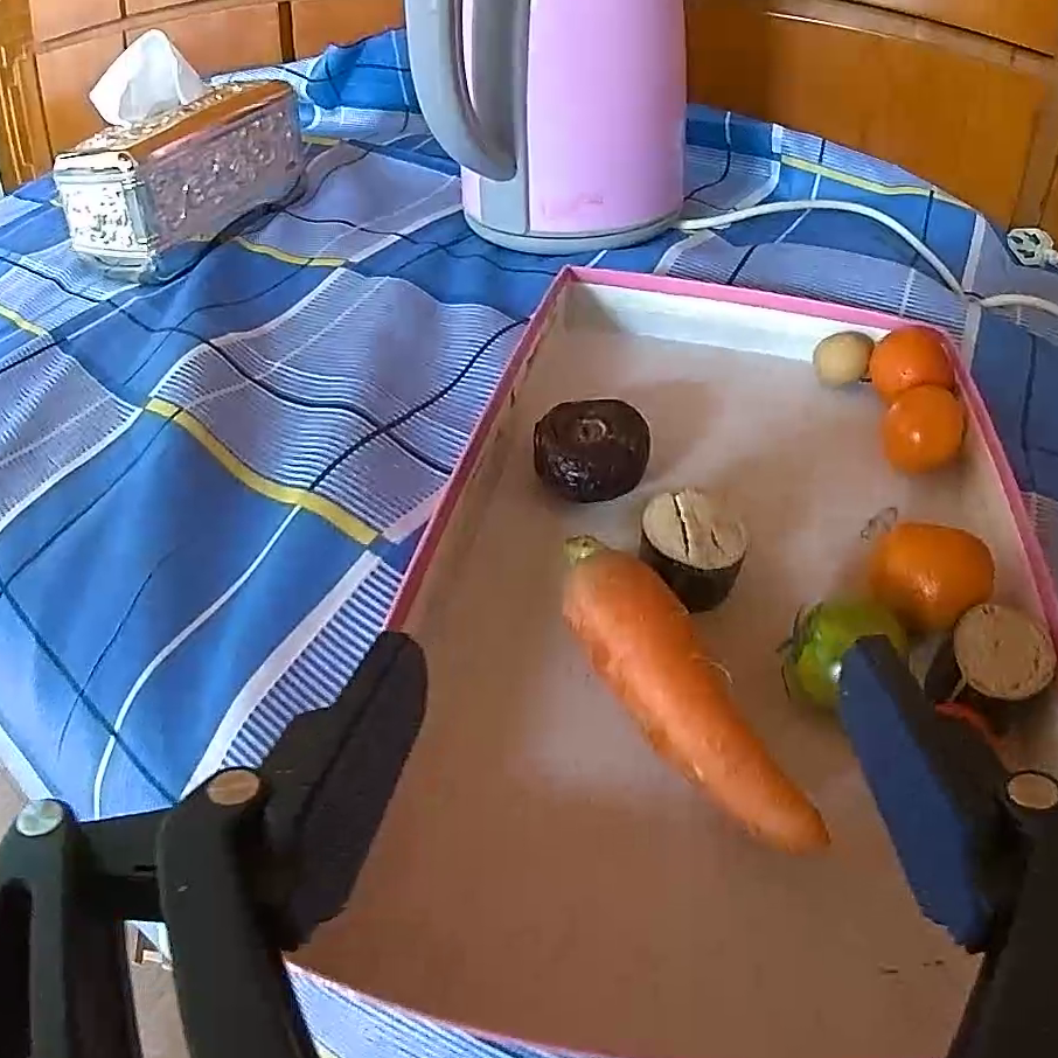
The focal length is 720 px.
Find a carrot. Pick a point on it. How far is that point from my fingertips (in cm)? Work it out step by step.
Where the fingertips would meet: pixel (627, 636), depth ≈ 13.1 cm
Carrot: pixel (683, 688), depth ≈ 17.1 cm
Ahead = object depth − fingertip depth = 17.1 − 13.1 = 4.0 cm
Right of the fingertips ≈ 1.4 cm
Down from the fingertips ≈ 2.4 cm
Total distance = √(ahead² + right² + down²) = √(4.0² + 1.4² + 2.4²) = 4.9 cm
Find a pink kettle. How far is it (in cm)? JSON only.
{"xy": [572, 46], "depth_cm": 33.8}
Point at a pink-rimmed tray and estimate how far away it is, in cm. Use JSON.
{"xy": [468, 501], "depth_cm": 22.5}
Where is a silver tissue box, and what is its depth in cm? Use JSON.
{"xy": [181, 179], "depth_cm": 38.3}
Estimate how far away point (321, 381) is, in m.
0.302
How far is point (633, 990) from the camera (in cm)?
13.0
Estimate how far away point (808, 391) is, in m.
0.315
